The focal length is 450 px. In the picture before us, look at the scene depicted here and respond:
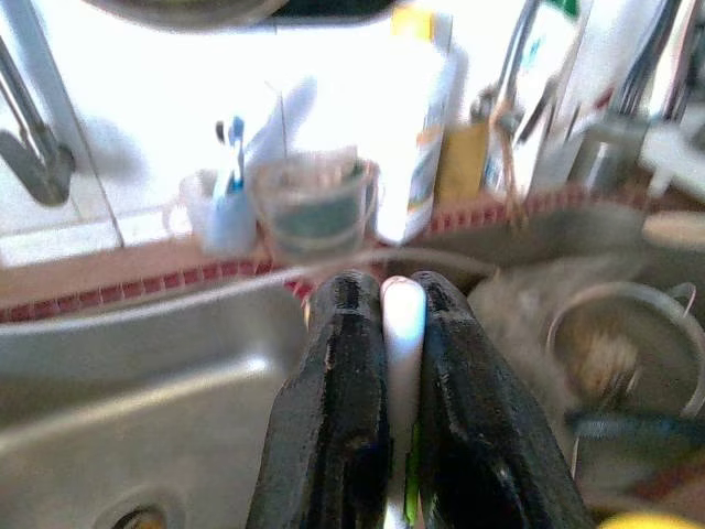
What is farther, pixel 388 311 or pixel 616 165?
pixel 616 165

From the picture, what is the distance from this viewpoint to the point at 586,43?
0.544m

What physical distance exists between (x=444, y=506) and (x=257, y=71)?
1.425ft

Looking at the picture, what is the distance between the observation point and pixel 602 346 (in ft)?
1.835

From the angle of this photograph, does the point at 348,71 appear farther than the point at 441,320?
Yes

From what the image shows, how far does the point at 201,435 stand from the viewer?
0.473m

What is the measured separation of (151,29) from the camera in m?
0.364

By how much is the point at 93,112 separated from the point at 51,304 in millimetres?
181

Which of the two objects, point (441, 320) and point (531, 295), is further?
point (531, 295)

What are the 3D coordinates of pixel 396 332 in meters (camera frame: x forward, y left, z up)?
(0.075, -0.007, -0.012)

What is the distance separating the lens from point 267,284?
44.0 centimetres

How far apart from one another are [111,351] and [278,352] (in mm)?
168

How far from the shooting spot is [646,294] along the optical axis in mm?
527

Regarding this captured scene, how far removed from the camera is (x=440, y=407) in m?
0.063

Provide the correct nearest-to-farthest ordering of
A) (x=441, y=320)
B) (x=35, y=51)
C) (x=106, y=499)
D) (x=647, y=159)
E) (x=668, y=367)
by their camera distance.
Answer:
1. (x=441, y=320)
2. (x=35, y=51)
3. (x=106, y=499)
4. (x=668, y=367)
5. (x=647, y=159)

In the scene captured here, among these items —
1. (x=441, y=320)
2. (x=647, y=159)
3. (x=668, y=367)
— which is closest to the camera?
(x=441, y=320)

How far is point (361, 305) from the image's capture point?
7.9 cm

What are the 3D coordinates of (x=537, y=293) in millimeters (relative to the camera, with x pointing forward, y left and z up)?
(565, -230, -40)

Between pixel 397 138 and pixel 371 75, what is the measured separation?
0.062 meters

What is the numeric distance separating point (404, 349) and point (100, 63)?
41.4cm

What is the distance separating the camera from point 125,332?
433 mm

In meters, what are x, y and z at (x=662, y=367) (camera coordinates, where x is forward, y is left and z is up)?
(0.526, -0.365, -0.126)

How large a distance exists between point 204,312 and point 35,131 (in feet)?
0.689
